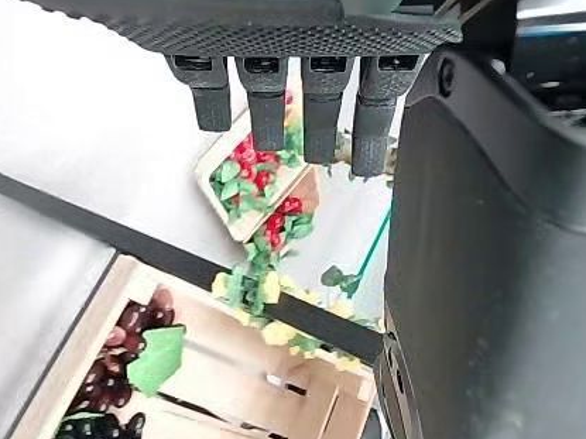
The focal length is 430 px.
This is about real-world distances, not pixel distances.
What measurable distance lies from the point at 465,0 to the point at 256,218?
1.059 m

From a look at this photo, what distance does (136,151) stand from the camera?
2.676 ft

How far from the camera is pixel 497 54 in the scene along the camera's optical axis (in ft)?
0.206

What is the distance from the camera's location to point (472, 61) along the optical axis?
6.1cm

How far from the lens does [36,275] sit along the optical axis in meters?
0.723

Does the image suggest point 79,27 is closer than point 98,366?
No

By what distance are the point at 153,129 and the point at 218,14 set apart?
83.3cm

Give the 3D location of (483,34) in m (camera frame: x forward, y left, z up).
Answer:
(0.065, -0.030, 0.029)

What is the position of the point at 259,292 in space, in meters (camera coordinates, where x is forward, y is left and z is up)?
(0.401, 0.029, -0.066)

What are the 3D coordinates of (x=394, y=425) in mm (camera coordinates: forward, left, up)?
(110, -25, -50)

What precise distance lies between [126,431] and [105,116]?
1.687ft

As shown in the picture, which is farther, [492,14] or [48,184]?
[48,184]

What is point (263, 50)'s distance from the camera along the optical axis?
0.304ft

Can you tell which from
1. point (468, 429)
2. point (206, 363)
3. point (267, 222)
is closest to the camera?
point (468, 429)

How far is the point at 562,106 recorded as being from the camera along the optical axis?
6.5 centimetres

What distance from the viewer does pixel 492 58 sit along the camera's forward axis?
0.062 m

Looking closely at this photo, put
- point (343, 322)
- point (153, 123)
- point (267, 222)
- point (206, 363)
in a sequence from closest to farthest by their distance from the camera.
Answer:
1. point (343, 322)
2. point (206, 363)
3. point (153, 123)
4. point (267, 222)

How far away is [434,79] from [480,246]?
31 millimetres

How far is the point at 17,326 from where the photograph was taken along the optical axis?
72.4 cm

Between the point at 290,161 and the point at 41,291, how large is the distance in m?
0.676

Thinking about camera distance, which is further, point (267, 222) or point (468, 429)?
point (267, 222)

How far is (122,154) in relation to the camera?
0.791 m

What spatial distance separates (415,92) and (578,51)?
29mm
